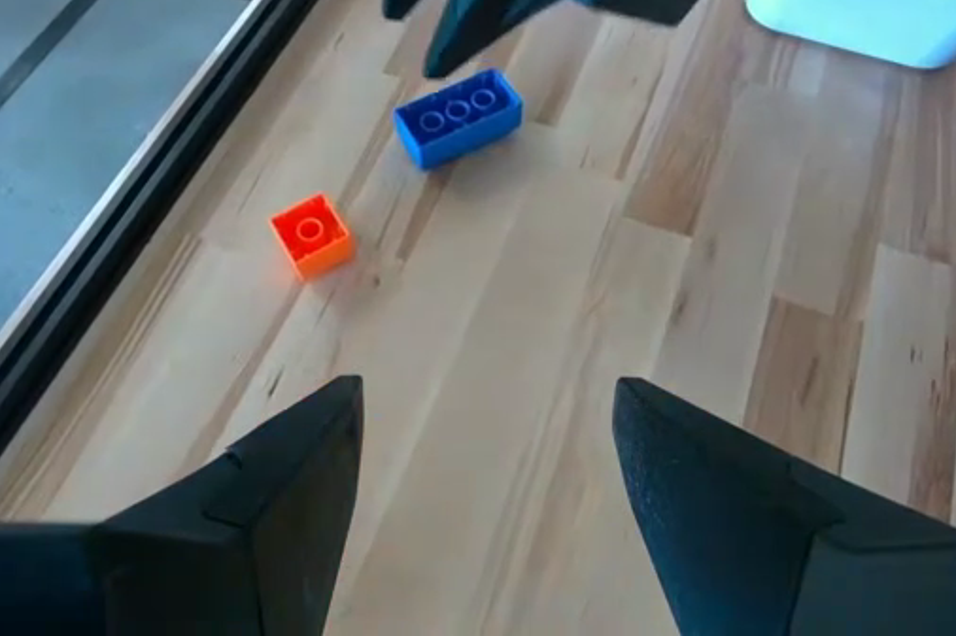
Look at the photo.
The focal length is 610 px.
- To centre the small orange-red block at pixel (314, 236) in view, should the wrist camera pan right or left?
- left
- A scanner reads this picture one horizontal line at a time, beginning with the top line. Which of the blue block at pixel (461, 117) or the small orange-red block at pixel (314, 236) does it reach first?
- the blue block
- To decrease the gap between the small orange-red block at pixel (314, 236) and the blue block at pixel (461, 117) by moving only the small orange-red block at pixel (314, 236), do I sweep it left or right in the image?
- right
